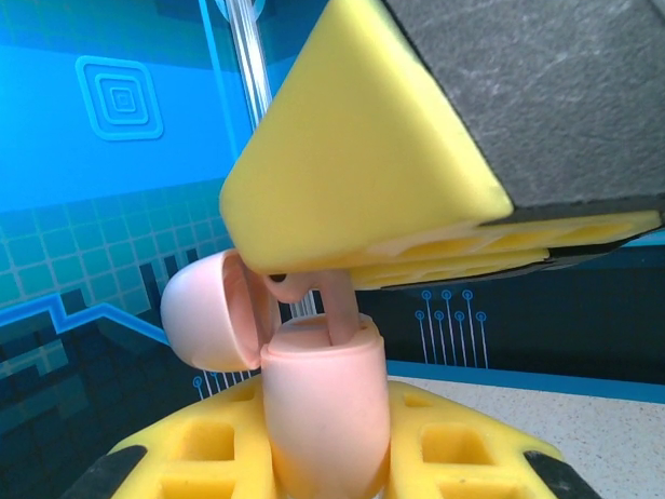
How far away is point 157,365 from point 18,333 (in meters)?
0.19

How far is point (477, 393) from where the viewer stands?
25.43 inches

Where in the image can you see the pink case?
(320,398)

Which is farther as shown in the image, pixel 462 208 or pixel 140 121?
pixel 140 121

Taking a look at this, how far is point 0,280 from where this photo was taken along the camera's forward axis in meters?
0.47

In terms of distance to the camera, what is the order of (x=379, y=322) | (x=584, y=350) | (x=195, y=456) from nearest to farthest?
(x=195, y=456) < (x=584, y=350) < (x=379, y=322)

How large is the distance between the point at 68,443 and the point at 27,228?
0.27m

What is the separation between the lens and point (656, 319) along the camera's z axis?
581 millimetres

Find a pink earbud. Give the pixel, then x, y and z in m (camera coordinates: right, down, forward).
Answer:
[341, 308], at (0.001, 0.009, 0.067)

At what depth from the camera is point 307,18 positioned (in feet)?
2.42

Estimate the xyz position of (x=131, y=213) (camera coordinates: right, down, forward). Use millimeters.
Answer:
(-292, -52, 603)

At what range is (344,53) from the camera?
0.162 ft

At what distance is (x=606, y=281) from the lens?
60.2 cm

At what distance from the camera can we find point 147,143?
632mm

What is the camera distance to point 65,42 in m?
0.54

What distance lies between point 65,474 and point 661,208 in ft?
2.13

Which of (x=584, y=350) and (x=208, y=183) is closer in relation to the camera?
(x=584, y=350)

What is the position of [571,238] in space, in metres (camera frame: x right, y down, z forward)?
(0.034, -0.002, 0.059)

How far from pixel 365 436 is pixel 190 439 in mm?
28
